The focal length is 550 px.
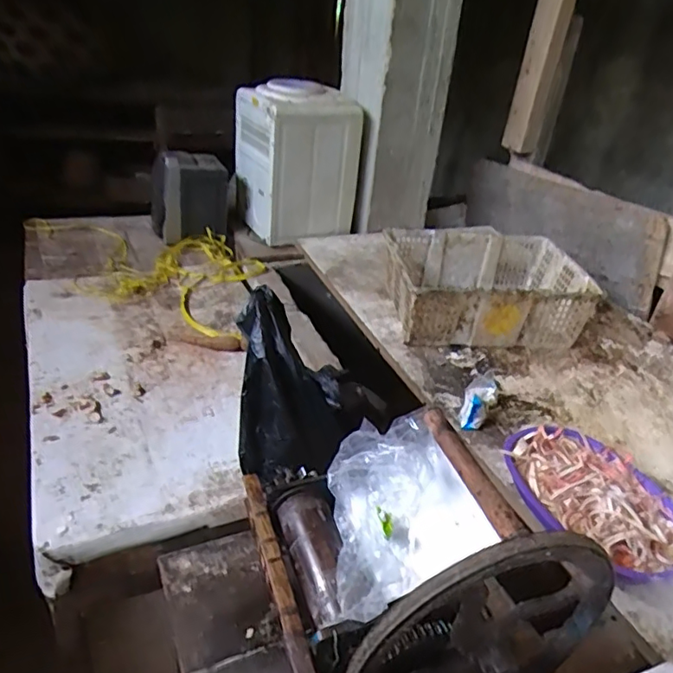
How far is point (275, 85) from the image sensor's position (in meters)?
1.667

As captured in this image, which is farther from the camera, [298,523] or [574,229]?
[574,229]

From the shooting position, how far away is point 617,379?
1.266 m

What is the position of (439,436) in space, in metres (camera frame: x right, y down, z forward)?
(0.106, 0.103, 0.567)

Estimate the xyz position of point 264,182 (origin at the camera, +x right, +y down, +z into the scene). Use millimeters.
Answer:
(-220, -469, 1677)

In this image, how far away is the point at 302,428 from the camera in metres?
0.881

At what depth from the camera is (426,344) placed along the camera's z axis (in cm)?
130.2

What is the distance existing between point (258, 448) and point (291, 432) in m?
0.071

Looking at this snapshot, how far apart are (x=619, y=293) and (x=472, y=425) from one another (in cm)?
84.3

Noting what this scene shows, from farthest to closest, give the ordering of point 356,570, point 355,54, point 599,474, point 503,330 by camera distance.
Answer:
point 355,54 → point 503,330 → point 599,474 → point 356,570

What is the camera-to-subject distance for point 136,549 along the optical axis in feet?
2.817

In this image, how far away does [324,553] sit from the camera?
53.5 cm

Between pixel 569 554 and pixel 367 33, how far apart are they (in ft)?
5.145

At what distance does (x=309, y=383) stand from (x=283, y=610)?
44.9 centimetres

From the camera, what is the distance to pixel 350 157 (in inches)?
65.28

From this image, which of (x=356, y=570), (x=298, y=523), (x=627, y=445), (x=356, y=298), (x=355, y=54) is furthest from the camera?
(x=355, y=54)

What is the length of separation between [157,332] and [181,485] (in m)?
0.502

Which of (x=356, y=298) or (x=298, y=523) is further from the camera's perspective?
(x=356, y=298)

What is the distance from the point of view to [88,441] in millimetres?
1006

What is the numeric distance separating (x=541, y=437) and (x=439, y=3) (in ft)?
4.097

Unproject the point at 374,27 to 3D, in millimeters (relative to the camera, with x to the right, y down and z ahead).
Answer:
(109, -892, 1591)

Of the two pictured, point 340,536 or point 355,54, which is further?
point 355,54

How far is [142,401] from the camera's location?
1092 mm
